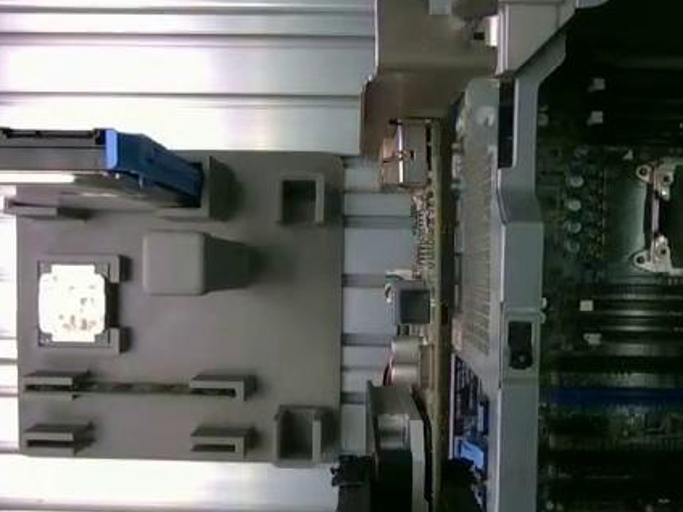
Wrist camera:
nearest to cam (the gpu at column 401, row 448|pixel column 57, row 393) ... gpu at column 401, row 448
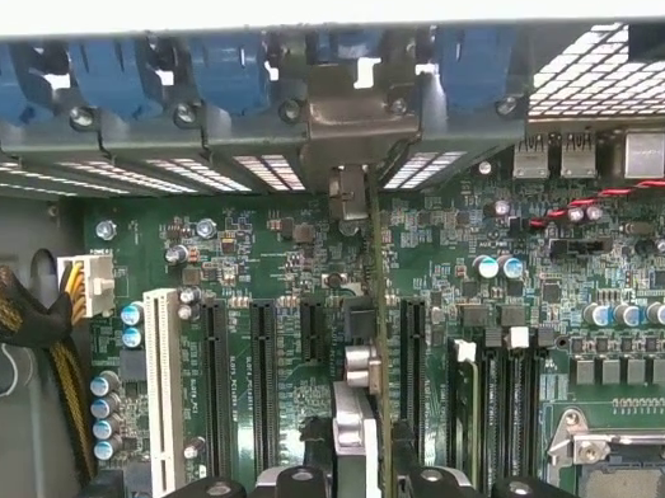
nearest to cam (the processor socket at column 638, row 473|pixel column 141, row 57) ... pixel column 141, row 57
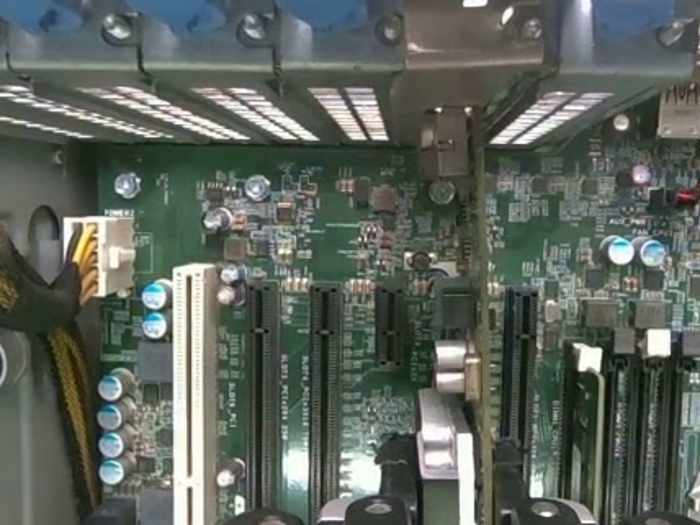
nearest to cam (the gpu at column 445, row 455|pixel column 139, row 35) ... pixel column 139, row 35
